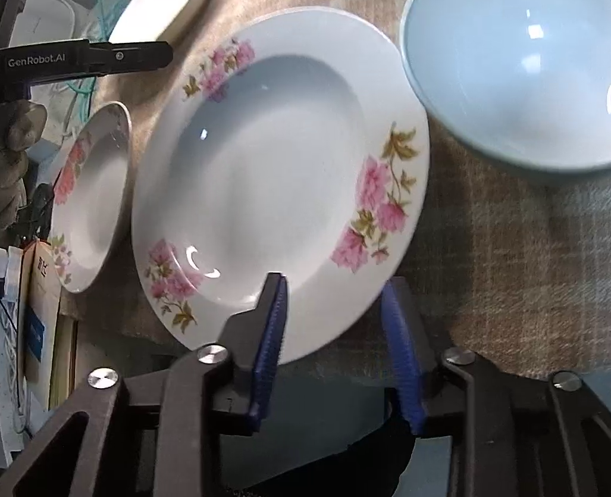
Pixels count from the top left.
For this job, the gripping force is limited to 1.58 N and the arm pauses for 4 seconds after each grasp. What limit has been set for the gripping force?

The gripping force is limited to 1.58 N.

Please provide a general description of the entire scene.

A dark gripper with blue inner pads is positioned at the edge of a large white dish decorated with pink flowers. A smaller dish with a floral pattern lies to the left, and a light blue bowl stands to the upper right, all on a brown checked surface. Part of another gripper and assorted clutter are visible along the left side.

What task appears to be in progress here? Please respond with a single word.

Grasping

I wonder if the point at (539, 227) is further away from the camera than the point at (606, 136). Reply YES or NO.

YES.

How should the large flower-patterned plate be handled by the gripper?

It should be gripped gently by its rim and kept level, as it may be breakable.

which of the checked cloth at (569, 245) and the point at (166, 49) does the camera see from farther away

The point at (166, 49).

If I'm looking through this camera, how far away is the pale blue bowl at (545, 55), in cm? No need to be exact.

12 centimetres.

